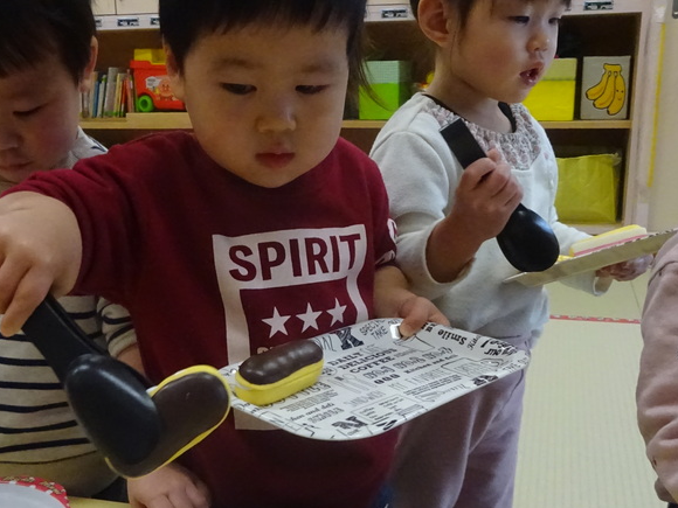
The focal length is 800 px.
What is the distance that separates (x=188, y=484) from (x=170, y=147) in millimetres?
262

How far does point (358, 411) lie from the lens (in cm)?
50

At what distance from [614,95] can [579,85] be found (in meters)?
0.11

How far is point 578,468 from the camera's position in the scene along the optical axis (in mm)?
1532

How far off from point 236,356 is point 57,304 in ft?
0.70

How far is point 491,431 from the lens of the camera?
1.05 metres

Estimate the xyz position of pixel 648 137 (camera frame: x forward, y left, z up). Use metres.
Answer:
(2.55, -0.96, 0.36)

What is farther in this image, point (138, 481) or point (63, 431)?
point (63, 431)

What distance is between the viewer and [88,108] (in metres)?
3.06

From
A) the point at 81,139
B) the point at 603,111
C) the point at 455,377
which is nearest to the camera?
the point at 455,377

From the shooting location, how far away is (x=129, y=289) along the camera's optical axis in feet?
2.01

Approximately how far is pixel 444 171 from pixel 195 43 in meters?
0.40

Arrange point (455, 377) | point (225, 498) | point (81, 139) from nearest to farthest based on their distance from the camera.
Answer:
point (455, 377), point (225, 498), point (81, 139)

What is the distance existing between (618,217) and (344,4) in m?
2.28

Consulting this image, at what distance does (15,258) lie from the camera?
0.42 metres

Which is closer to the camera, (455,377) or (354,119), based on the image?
(455,377)

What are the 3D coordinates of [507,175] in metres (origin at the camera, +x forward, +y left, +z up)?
(0.70, -0.15, 0.07)

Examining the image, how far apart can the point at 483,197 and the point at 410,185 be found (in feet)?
0.58

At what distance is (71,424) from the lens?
747mm

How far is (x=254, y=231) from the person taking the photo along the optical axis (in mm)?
638

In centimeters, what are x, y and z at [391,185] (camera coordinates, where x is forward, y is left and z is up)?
(88, -6, 7)

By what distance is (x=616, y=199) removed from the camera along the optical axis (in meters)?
2.64

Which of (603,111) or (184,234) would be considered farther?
(603,111)
